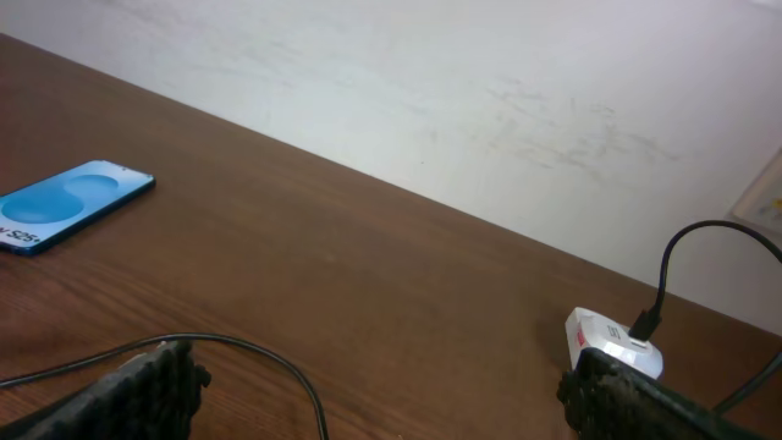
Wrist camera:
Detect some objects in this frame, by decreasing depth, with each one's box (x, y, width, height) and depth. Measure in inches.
- white wall socket: [733, 152, 49, 81]; 20.3 in
- white plastic adapter: [566, 308, 97, 71]; 14.0 in
- black cable: [629, 220, 153, 121]; 13.6 in
- blue smartphone: [0, 160, 155, 95]; 13.2 in

